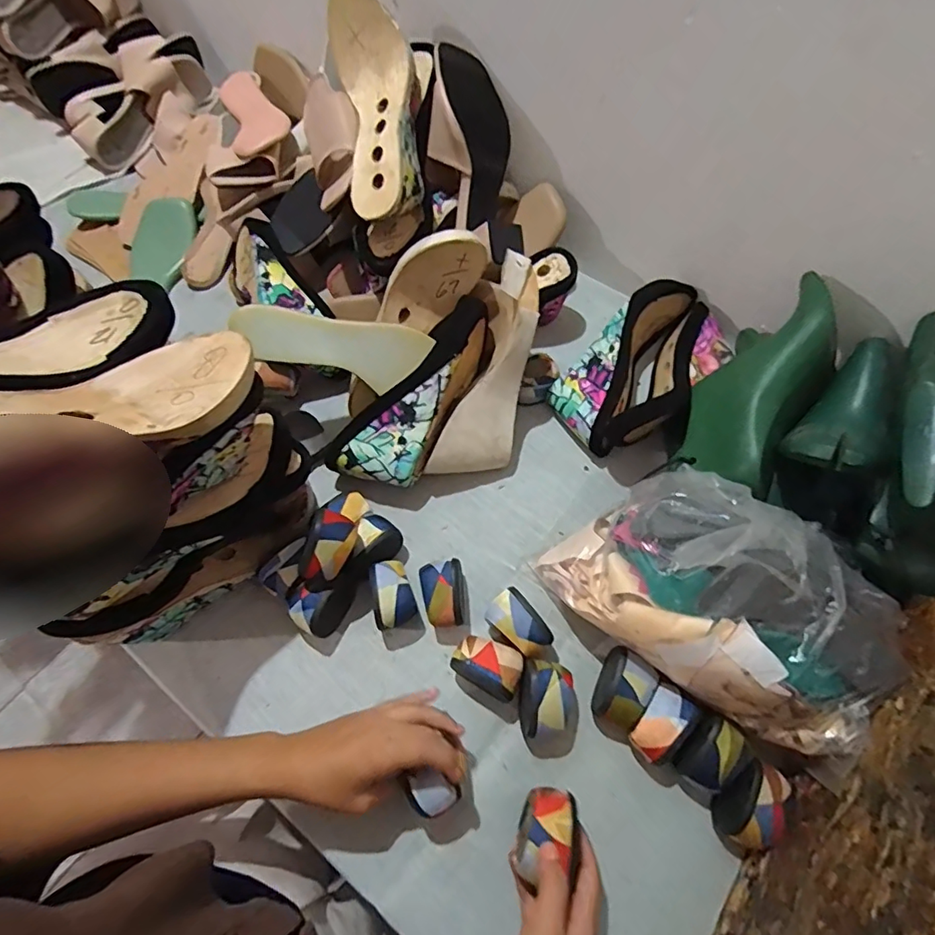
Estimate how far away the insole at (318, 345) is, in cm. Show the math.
Edge pixels: (232, 313), (417, 366)
Real span ≈ 19.8 cm
Apparent span = sqrt((417 - 232)^2 + (366 - 313)^2) = 192 px
Focal length ≈ 520 px
Distance = focal length * real span / apparent span = 520 * 19.8 / 192 = 53.6 cm
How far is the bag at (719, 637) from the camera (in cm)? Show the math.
Edge pixels: (557, 543), (862, 746)
Real span ≈ 31.6 cm
Apparent span = sqrt((862 - 557)^2 + (746 - 543)^2) = 366 px
Distance = focal length * real span / apparent span = 520 * 31.6 / 366 = 44.9 cm
